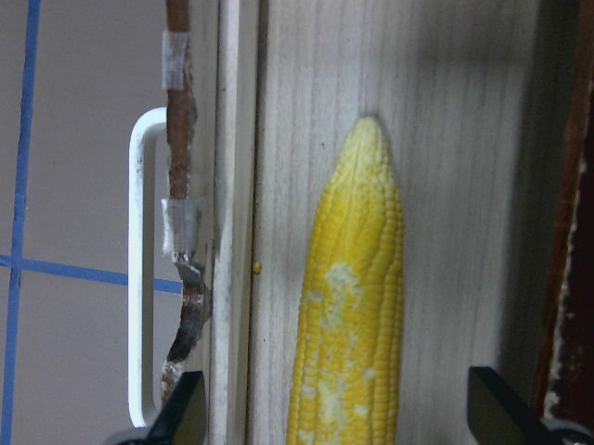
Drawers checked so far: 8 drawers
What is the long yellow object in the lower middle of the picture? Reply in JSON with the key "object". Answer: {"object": "corn cob"}
How far off is point x=407, y=91 from whoever took this picture in mm? No need to be exact. Answer: 207 mm
Please identify which of the pale drawer floor @ x=463, y=184 and the corn @ x=358, y=307 is nearest the camera. Answer: the corn
Report the depth value at point x=545, y=318. [mm] No need to be exact. Answer: 170 mm
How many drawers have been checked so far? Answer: 8 drawers have been checked so far.
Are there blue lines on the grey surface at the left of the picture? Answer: Yes, blue lines run across the grey surface on the left.
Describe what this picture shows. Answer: A yellow corn cob lies on a pale wood-grain surface between raised edges, with a white handle to the left and dark gripper tips at the bottom.
